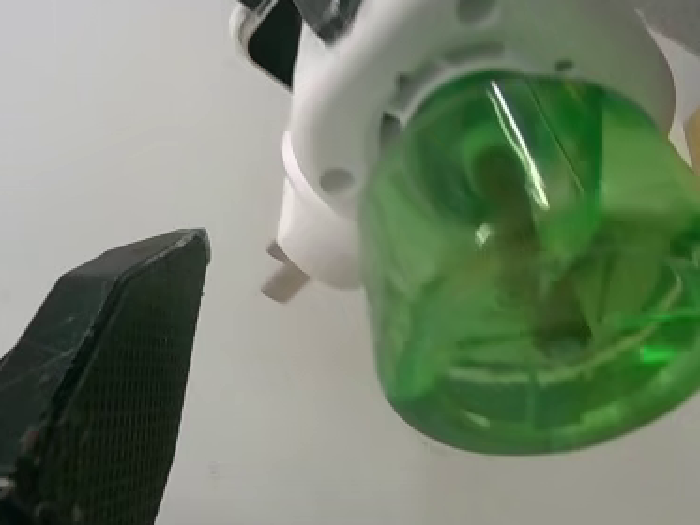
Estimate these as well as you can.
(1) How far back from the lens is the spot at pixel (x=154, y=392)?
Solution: 3.2in
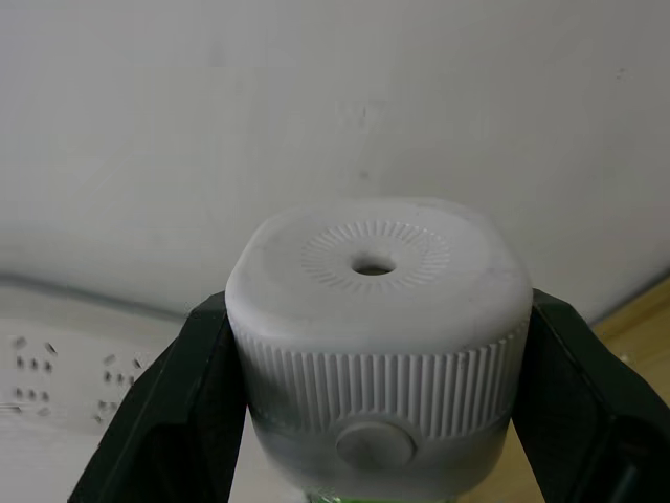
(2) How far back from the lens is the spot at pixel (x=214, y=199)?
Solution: 7.9in
